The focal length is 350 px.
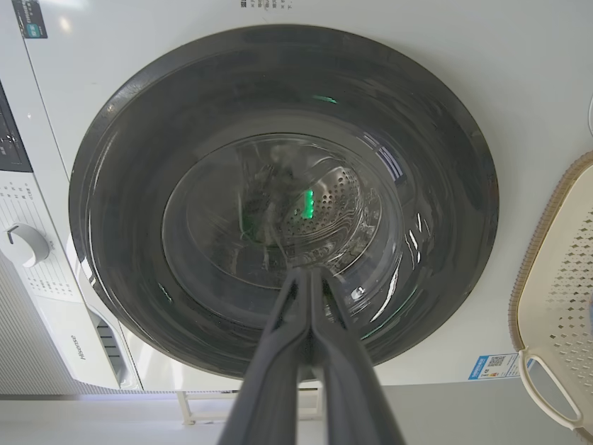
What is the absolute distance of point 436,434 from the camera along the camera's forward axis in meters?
0.92

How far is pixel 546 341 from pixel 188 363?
47.8cm

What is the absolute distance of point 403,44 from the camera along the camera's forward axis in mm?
311

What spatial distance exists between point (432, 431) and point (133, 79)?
106.2cm

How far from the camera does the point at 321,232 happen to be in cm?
45.7

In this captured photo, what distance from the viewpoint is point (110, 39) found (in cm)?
29.5

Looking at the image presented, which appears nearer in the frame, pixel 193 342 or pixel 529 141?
pixel 529 141

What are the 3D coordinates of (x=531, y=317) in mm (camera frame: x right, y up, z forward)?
(315, -127, 461)

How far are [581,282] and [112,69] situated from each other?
23.28 inches

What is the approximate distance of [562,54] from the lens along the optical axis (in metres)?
0.32

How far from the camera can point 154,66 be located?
0.29 m

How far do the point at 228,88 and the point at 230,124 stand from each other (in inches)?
1.39

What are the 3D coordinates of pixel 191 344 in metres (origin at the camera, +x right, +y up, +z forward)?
(-0.139, -0.161, 0.463)

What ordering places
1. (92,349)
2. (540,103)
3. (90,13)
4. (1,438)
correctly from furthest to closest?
(1,438)
(92,349)
(540,103)
(90,13)

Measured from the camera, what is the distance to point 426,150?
1.092ft

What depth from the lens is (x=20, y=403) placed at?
1.45 metres

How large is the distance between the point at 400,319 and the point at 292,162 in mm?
246

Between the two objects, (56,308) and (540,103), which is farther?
(56,308)

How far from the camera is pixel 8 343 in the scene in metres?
1.29

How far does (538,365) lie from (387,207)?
29.1cm

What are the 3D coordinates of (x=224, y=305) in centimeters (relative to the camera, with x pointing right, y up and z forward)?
(-9.7, -11.3, 47.6)

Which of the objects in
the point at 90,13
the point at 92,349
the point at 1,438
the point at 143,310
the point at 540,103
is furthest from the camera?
the point at 1,438

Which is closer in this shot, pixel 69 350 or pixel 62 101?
pixel 62 101
